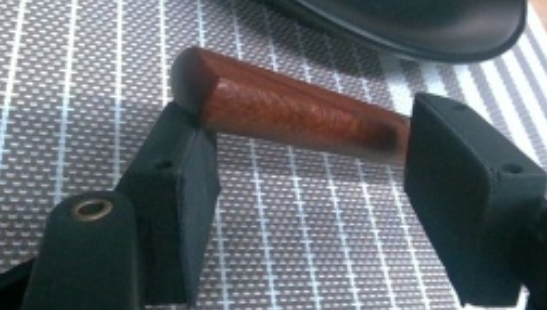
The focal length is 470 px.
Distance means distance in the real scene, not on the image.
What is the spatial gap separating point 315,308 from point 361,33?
81mm

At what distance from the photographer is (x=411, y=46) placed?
0.153m

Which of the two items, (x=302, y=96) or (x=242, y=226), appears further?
(x=242, y=226)

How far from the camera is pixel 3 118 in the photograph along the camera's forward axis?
0.349 ft

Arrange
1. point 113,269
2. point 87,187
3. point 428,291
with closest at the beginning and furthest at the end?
1. point 113,269
2. point 87,187
3. point 428,291

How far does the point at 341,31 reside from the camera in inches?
5.61

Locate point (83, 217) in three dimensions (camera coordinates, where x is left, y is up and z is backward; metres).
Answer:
(0.027, -0.009, -0.067)

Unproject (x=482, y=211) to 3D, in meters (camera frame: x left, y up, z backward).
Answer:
(-0.033, -0.009, -0.076)

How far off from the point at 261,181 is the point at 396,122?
4.1 centimetres

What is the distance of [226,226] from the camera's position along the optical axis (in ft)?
0.399

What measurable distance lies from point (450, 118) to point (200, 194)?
49 mm

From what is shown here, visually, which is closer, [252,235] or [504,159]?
[504,159]

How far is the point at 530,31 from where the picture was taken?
0.890 ft

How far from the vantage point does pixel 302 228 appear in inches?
5.22

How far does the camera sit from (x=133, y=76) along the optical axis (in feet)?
0.420

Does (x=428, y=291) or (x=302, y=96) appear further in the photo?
(x=428, y=291)

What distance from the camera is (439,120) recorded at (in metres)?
0.090

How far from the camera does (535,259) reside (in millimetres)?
75

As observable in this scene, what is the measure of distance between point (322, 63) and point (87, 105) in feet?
0.277

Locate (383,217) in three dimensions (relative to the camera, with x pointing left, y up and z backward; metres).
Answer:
(-0.034, -0.019, -0.149)

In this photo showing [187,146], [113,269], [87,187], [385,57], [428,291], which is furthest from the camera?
[385,57]

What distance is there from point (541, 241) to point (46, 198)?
0.096 m

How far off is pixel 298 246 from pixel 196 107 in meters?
0.058
